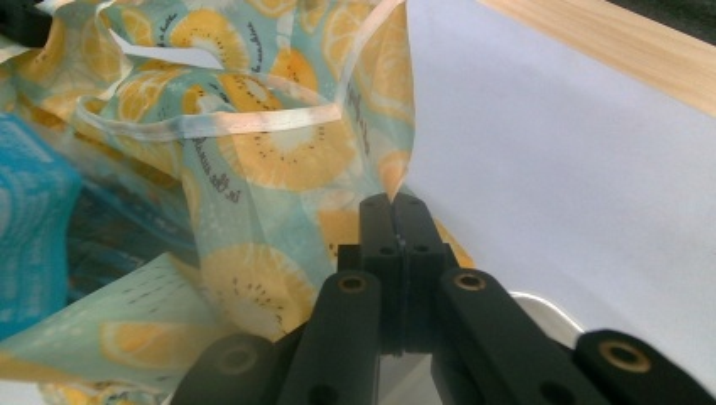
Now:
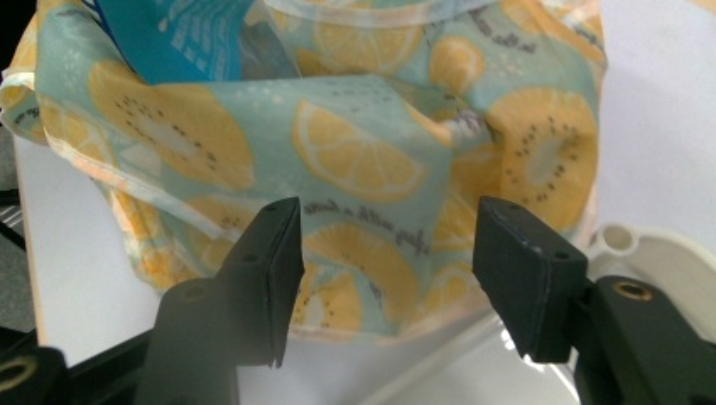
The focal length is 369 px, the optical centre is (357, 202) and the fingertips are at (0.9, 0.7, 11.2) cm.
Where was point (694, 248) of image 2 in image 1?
[551, 304]
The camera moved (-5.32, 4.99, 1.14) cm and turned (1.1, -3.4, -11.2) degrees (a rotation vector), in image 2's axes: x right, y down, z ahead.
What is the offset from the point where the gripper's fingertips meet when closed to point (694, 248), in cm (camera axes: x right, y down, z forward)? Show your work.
In image 1: (551, 304)
Lens distortion: small
Without the rotation = (551, 304) rotated by (-1.1, 3.4, 11.2) degrees = (556, 354)
Disparity in x = 556 - 694 = -138 px
Pixels from centre = 556 - 357 = 199 px
Depth = (focal length * move right - pixels from centre * move ahead) / disparity = (369 * (-5.32) - 199 * 1.14) / (-138) = (-1963.08 - 226.86) / (-138) = -2189.94 / (-138) = 15.9 cm
Right of the camera ~ 14.7 cm
Down from the camera ~ 2.0 cm
Offset = (right, down, depth) - fingertips = (14.7, 2.0, 15.9) - (0.9, 0.7, 11.2) = (13.8, 1.3, 4.7) cm
If I closed now, would that point be between the fingertips? no
